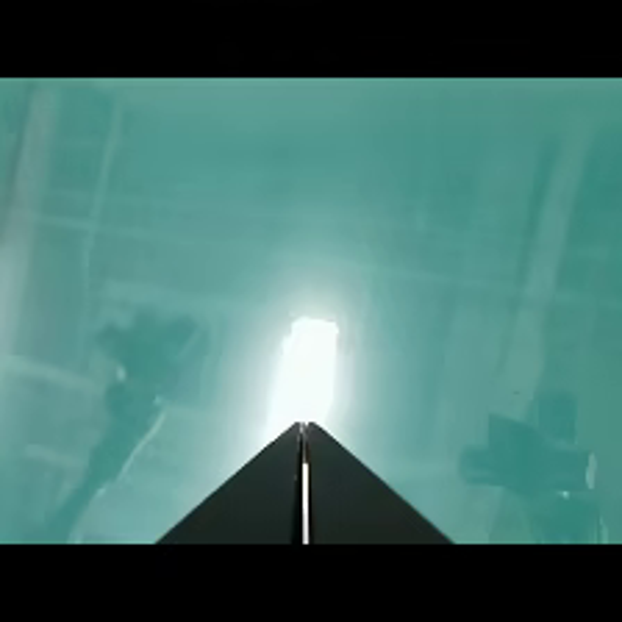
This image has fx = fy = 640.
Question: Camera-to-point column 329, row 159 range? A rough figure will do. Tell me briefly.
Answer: From where the picture was taken, point column 329, row 159 is about 0.43 m away.

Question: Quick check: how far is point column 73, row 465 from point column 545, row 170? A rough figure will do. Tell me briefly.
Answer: The straight-line distance between point column 73, row 465 and point column 545, row 170 is 0.37 m.

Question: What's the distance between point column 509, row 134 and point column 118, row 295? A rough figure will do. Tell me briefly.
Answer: The straight-line distance between point column 509, row 134 and point column 118, row 295 is 0.29 m.

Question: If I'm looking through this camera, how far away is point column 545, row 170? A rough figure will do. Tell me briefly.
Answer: From where the picture was taken, point column 545, row 170 is about 0.38 m away.

